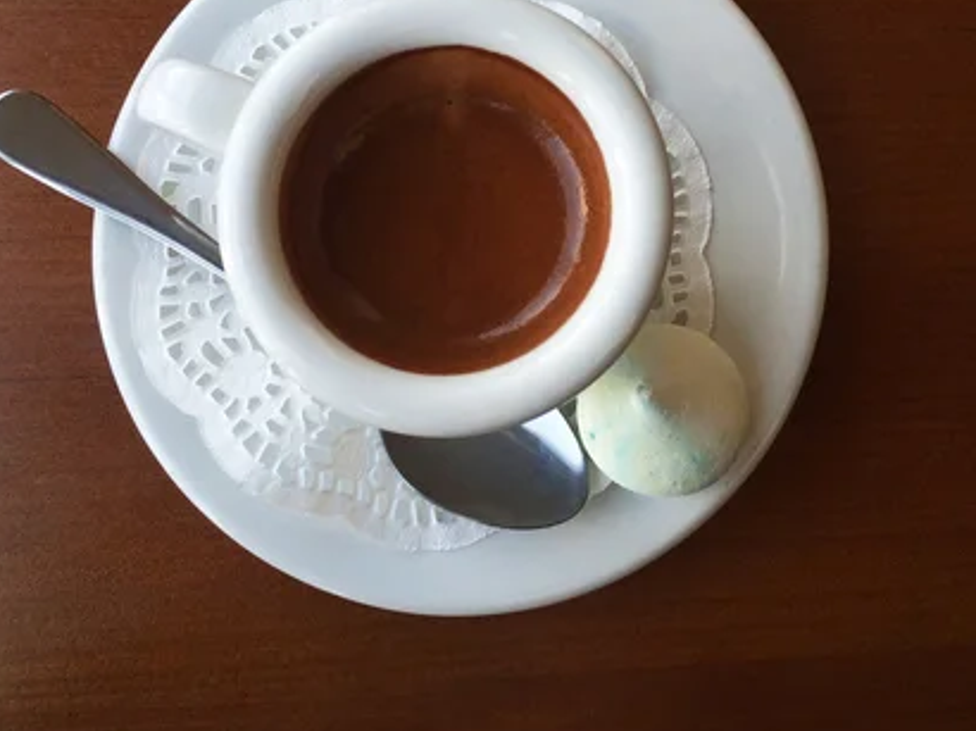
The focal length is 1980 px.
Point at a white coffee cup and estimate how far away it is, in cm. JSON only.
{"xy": [296, 101], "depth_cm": 30.0}
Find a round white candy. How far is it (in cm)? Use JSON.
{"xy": [665, 413], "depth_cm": 31.6}
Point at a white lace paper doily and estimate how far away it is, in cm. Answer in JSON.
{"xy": [258, 389], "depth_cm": 33.3}
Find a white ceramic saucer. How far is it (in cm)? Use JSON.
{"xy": [679, 70], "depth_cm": 34.0}
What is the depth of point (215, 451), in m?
0.332
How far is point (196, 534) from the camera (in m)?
0.350
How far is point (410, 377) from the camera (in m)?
0.301
